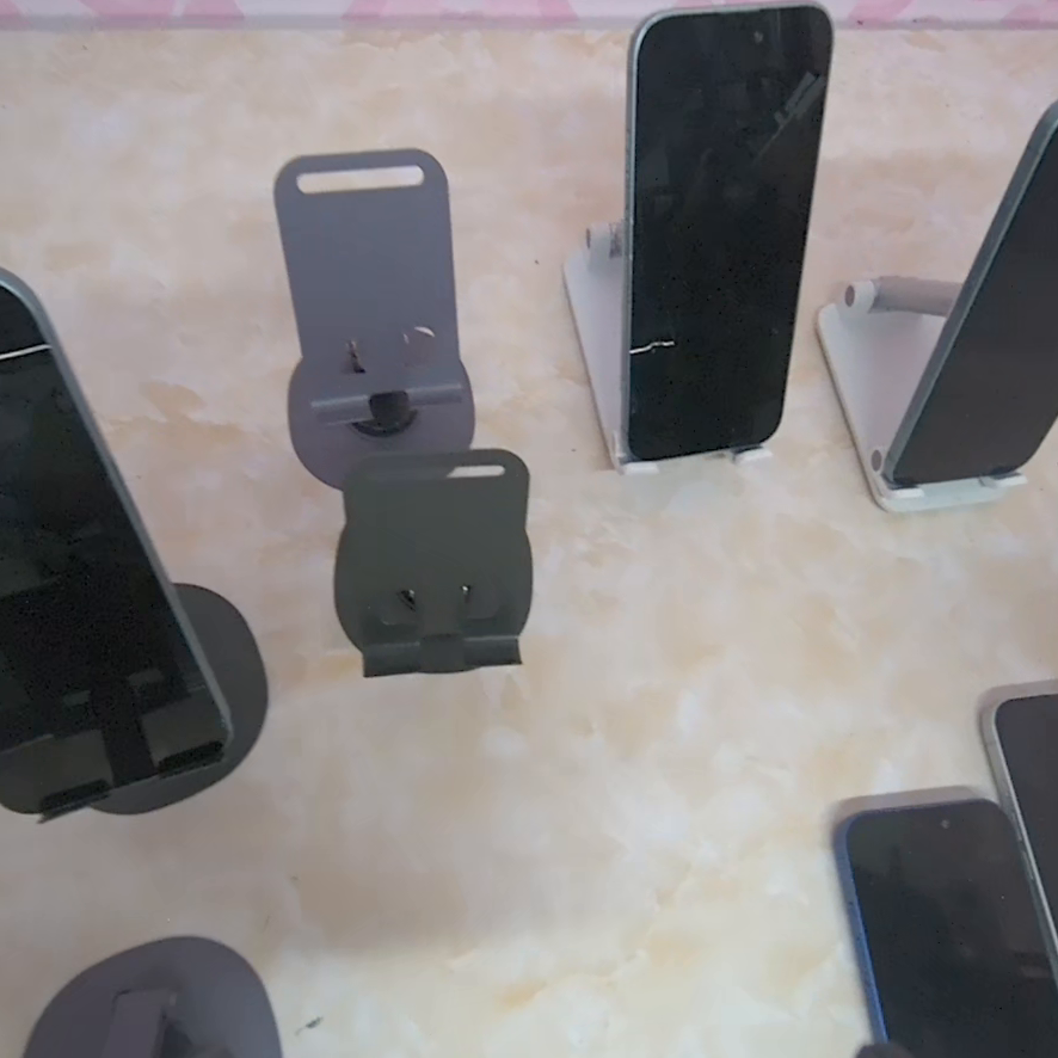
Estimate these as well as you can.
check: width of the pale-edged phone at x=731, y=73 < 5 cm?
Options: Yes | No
No
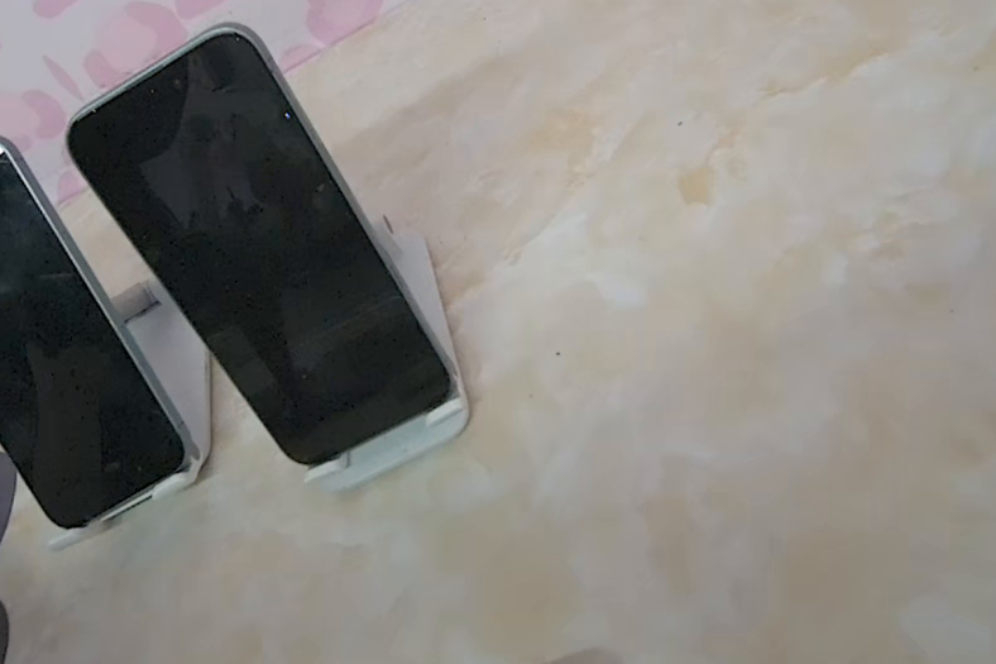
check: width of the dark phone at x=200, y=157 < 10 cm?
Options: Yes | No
Yes
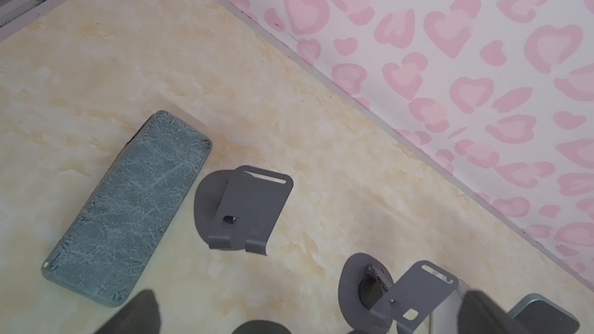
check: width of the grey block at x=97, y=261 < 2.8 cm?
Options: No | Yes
No
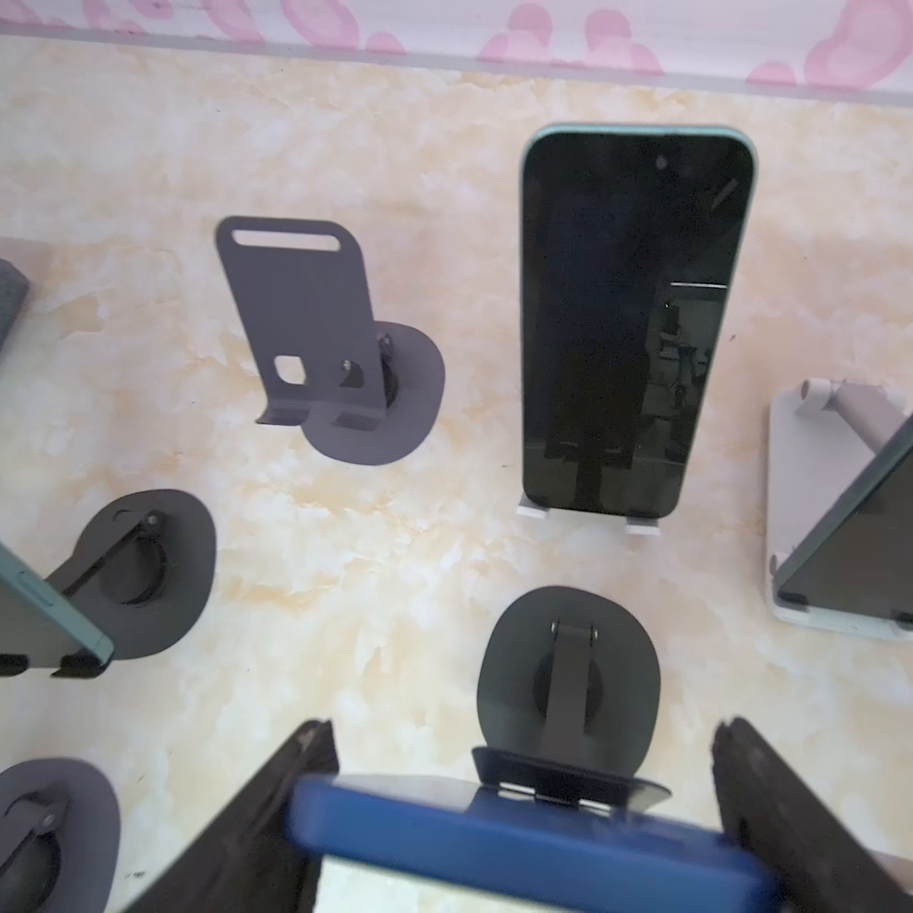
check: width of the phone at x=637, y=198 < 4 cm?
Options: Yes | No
No
